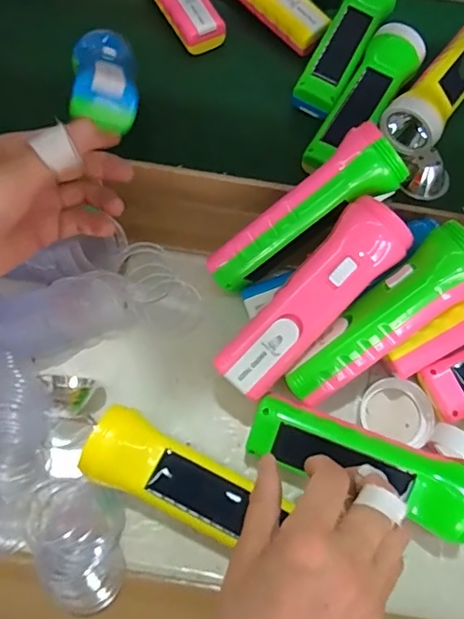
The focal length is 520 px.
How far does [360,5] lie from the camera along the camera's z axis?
1.609 feet

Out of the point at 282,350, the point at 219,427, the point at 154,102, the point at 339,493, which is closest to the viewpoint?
the point at 339,493

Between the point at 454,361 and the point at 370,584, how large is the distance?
0.549 feet

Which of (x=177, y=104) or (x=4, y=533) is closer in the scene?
(x=4, y=533)

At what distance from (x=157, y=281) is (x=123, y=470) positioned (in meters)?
0.148

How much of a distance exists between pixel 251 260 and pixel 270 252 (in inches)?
0.60

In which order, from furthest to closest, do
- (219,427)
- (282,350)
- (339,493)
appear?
(219,427), (282,350), (339,493)

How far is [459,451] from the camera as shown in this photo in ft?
1.125

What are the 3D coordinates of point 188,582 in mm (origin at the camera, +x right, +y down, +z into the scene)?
(-28, 180, 359)

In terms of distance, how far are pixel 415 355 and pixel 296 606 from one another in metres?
0.187

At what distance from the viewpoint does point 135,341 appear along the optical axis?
0.414 m

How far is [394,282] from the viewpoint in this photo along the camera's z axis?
0.348 metres

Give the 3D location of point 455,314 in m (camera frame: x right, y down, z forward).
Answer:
(0.159, 0.003, 0.362)

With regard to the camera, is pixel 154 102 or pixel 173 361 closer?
pixel 173 361

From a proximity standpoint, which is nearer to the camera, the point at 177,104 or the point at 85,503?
the point at 85,503

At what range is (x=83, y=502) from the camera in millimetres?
368

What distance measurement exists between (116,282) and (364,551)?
0.264 meters

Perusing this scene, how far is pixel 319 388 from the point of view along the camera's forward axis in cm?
36.2

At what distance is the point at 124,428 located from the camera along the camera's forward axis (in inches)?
13.79

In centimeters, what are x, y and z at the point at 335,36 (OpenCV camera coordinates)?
(10.0, -26.3, 48.4)

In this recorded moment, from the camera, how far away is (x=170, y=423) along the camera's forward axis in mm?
397

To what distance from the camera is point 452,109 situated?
0.465m
